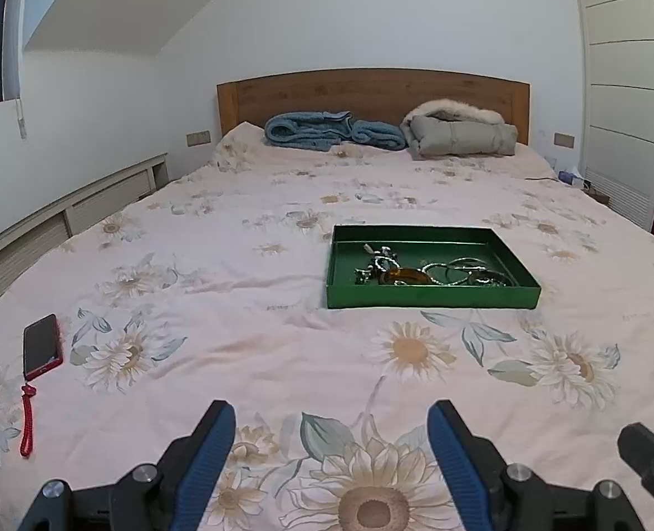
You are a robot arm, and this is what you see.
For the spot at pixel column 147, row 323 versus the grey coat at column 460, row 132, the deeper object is the grey coat at column 460, row 132.
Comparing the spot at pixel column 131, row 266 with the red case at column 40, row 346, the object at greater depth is the spot at pixel column 131, row 266.
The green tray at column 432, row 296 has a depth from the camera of 0.426 metres.
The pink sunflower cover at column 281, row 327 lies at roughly 0.414 metres from the camera.
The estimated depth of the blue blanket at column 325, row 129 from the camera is 1.591 metres.
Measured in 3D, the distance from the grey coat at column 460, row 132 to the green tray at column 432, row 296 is 1.267 metres.
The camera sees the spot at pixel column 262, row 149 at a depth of 1.590 metres.
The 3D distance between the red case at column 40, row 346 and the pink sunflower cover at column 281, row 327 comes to 0.412 metres.
